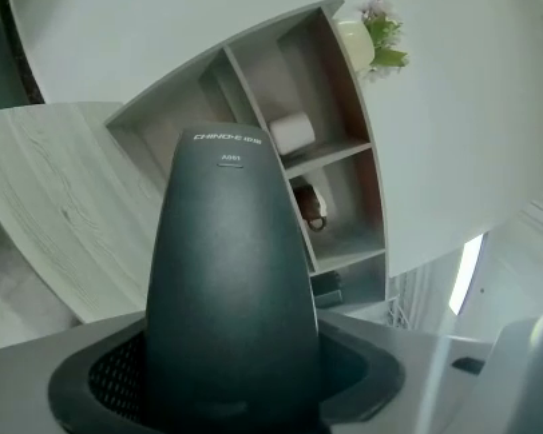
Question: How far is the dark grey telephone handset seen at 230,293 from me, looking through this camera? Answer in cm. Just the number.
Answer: 8.1

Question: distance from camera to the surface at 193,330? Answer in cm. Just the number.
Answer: 7.2

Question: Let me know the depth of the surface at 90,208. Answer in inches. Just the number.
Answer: 10.7

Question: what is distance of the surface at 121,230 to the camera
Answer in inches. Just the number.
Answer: 13.0

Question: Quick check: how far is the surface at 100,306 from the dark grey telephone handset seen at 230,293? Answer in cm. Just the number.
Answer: 31.7

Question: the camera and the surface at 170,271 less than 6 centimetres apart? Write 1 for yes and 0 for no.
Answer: 0

